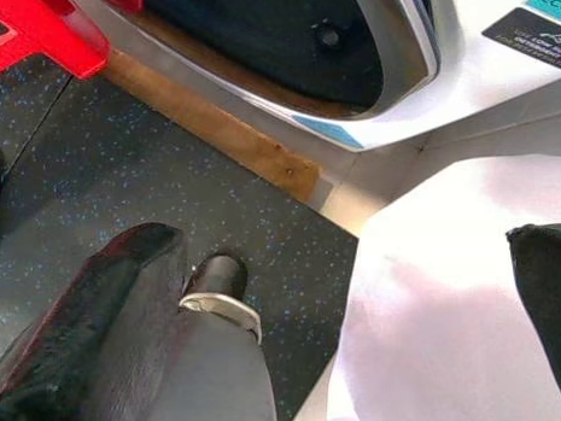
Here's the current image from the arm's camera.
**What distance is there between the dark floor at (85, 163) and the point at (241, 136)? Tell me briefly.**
Looks like 22.4 cm.

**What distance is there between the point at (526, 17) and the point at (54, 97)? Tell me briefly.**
Looks like 58.6 cm.

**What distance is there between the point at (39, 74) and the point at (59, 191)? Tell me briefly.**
Looks like 15.8 cm.

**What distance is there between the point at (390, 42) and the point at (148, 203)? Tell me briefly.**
Looks like 46.8 cm.

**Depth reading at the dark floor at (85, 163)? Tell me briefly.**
Somewhere near 64.3 cm.

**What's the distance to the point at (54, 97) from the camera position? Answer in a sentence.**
It's 63.4 cm away.

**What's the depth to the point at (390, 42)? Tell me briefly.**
25.5 cm from the camera.

